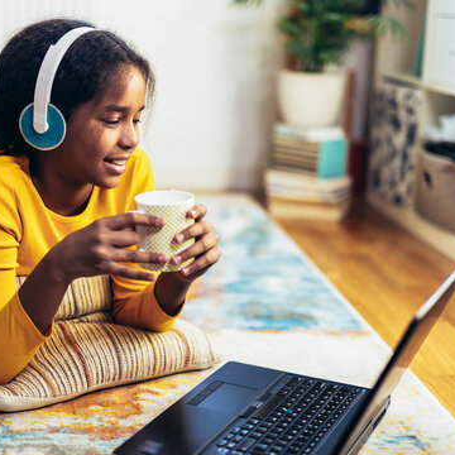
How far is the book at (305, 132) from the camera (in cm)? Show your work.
Edges: (273, 131), (345, 134)
Actual size ~ 25.3 cm
Size in the image = sqrt((345 - 273)**2 + (134 - 131)**2) = 72 px
Focal length ~ 800 px
Depth = focal length * actual size / size in the image = 800 * 25.3 / 72 = 281.1 cm
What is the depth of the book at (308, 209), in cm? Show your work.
Edges: (267, 208), (349, 210)
Actual size ~ 28.6 cm
Size in the image = sqrt((349 - 267)**2 + (210 - 208)**2) = 82 px
Depth = focal length * actual size / size in the image = 800 * 28.6 / 82 = 279.0 cm
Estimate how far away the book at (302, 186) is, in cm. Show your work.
Edges: (264, 183), (351, 190)
Actual size ~ 30.7 cm
Size in the image = sqrt((351 - 264)**2 + (190 - 183)**2) = 87 px
Depth = focal length * actual size / size in the image = 800 * 30.7 / 87 = 282.3 cm
